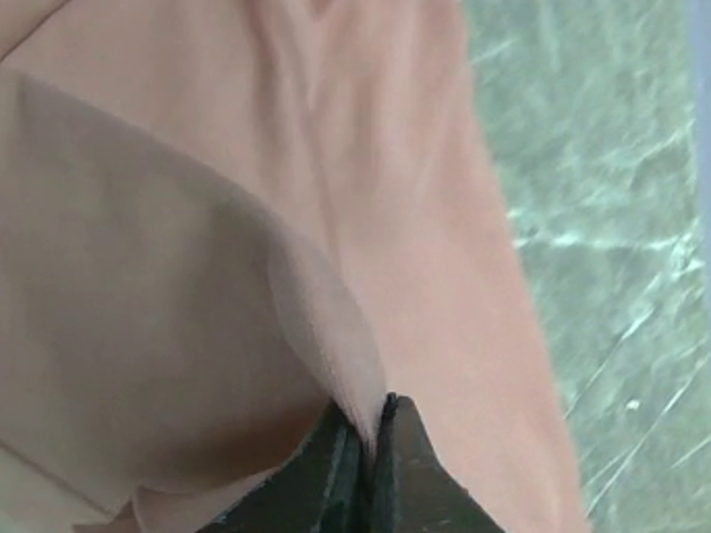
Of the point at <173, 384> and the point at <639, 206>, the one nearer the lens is the point at <173, 384>.
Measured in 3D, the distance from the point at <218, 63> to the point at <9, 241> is 10 centimetres.
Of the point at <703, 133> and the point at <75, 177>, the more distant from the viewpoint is the point at <703, 133>.
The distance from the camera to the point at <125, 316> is 21 centimetres.
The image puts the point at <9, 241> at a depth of 22 centimetres.
